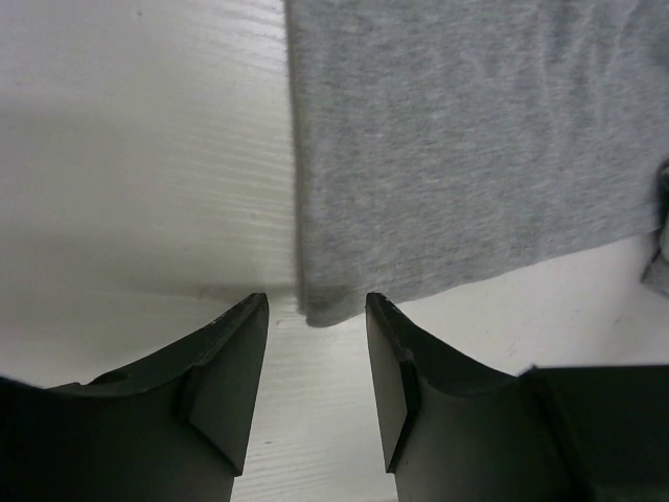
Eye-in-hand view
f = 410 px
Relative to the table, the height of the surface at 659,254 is 0 inches.
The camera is 5 inches above the table.
